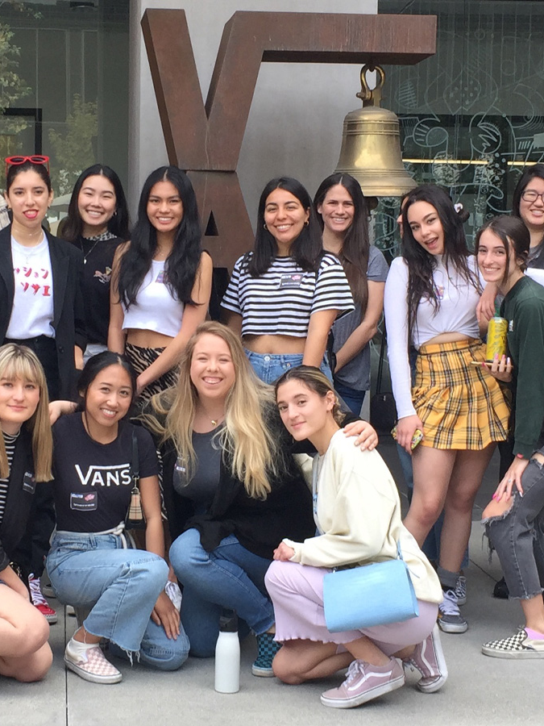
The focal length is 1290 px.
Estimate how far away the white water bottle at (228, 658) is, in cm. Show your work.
Edge pixels: (227, 631), (226, 693)
Actual size ≈ 20.0 cm
Apparent size = √((227 - 226)² + (693 - 631)²) = 62 px
Distance from the camera = focal length · actual size / apparent size = 1290 · 20.0 / 62 = 416.1 cm
